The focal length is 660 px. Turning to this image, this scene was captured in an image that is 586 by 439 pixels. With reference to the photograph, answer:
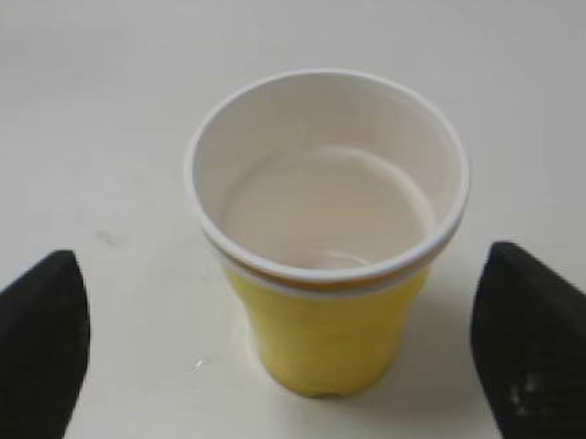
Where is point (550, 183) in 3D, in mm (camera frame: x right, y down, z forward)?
(102, -15, 262)

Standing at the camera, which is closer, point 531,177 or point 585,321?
point 585,321

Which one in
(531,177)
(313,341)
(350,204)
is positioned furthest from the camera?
(531,177)

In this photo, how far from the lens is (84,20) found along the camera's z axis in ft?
1.123

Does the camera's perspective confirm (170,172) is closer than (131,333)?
No

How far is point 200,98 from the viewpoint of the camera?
0.301 metres

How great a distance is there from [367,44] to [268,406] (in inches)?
7.42

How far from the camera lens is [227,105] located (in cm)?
17.5

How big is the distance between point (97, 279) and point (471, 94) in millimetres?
179

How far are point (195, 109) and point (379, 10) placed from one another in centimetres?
11.6

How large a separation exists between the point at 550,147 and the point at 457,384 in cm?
11.7

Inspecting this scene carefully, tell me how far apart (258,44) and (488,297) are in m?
0.238

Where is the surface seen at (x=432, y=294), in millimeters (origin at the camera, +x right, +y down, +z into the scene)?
(48, 26, 233)

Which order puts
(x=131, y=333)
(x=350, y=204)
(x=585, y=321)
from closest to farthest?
(x=585, y=321)
(x=350, y=204)
(x=131, y=333)

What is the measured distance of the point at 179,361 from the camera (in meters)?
0.220

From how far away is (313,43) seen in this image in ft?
1.065

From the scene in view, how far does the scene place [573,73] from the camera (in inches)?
11.94

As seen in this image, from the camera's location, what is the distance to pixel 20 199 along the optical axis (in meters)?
0.266

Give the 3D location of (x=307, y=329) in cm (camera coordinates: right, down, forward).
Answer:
(0.3, 2.7, 16.4)

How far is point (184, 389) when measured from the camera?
21.4 centimetres

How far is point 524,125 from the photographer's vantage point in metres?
0.283

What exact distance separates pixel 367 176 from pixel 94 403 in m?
0.111

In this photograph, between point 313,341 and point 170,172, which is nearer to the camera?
point 313,341
